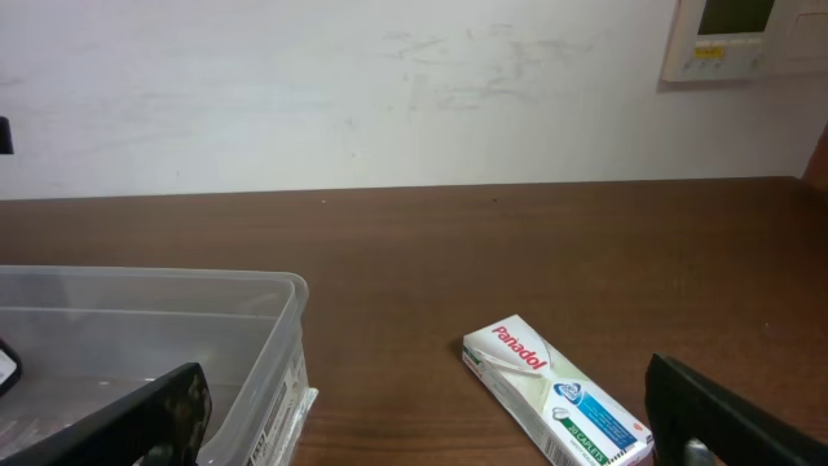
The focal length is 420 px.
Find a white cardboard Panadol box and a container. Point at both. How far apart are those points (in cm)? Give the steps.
White cardboard Panadol box: pixel (582, 429), depth ≈ 23.7 cm
Container: pixel (105, 325), depth ≈ 29.1 cm
Offset across the image ≈ 31.5 cm
Depth offset = 29.1 − 23.7 = 5.4 cm
Straight-line distance = √(offset across the image² + depth offset²) = √(31.5² + 5.4²) = 32.0 cm
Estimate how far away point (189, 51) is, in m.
0.54
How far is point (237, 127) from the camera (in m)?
0.59
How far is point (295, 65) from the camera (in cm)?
54.6
